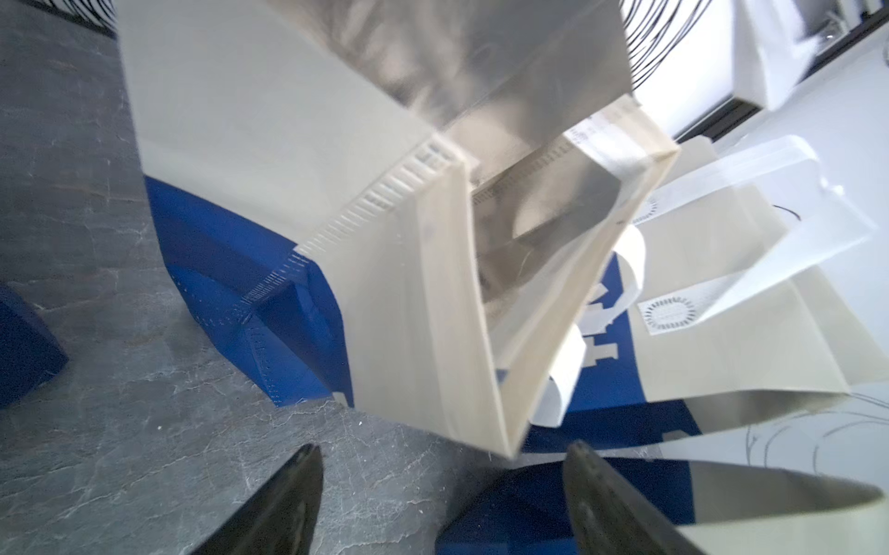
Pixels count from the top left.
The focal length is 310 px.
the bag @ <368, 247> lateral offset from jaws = 0.02 meters to the left
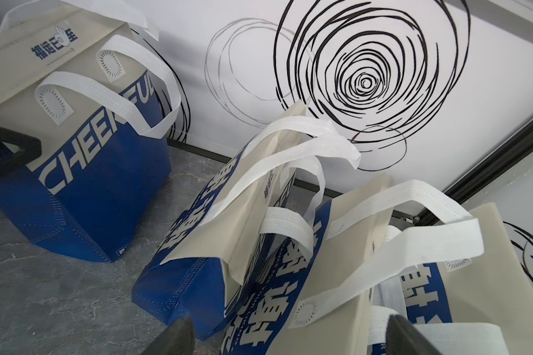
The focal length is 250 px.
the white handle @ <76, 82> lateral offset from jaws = 0.20 meters to the left
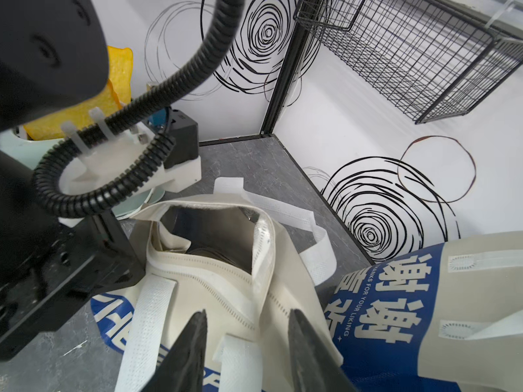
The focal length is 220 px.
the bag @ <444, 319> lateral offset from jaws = 0.20 meters to the right
